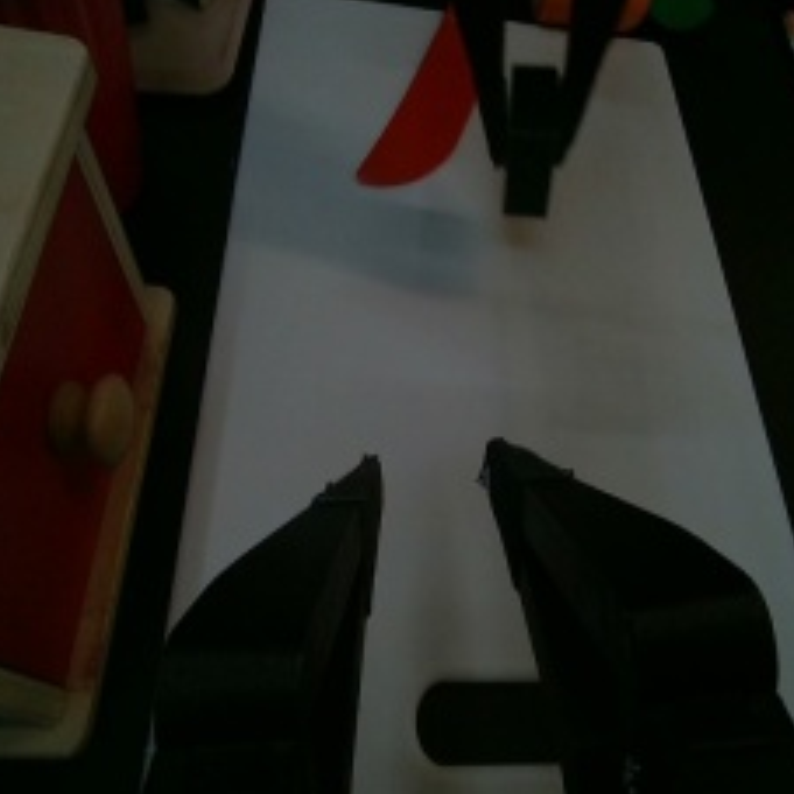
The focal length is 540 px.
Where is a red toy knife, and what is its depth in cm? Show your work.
Position in the image: (414, 117)
Edges: (402, 96), (464, 130)
Apparent size = √((464 - 402)² + (130 - 96)²) = 71 px
Actual size ≈ 4.0 cm
Depth = focal length × actual size / apparent size = 540 × 4.0 / 71 = 30.4 cm
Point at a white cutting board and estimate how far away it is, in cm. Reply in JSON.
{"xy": [431, 337], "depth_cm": 26.8}
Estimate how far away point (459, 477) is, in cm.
24.4
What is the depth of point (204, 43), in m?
0.324
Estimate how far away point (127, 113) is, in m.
0.250
